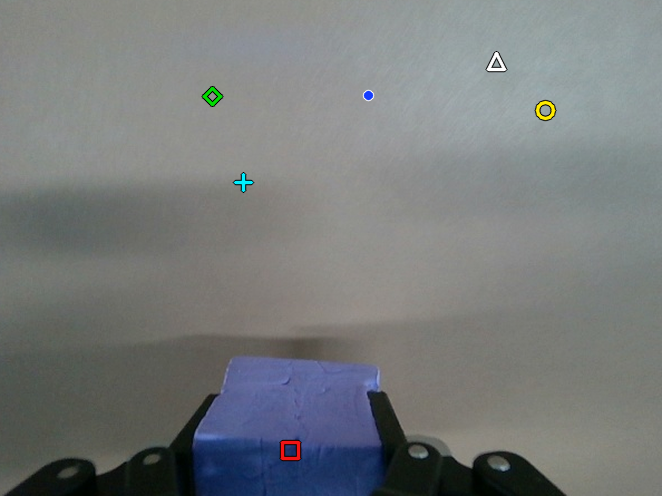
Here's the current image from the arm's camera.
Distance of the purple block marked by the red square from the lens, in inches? Around 4.9 in
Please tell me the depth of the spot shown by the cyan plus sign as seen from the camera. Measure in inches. Around 7.7 in
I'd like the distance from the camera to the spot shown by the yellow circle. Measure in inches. Around 7.8 in
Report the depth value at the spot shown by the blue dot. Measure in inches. Around 7.6 in
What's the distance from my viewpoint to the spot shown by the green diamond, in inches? Around 7.4 in
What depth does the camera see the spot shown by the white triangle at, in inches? Around 7.6 in
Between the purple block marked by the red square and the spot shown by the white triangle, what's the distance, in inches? Around 7.1 in
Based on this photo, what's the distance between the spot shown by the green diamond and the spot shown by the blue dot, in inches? Around 2.7 in
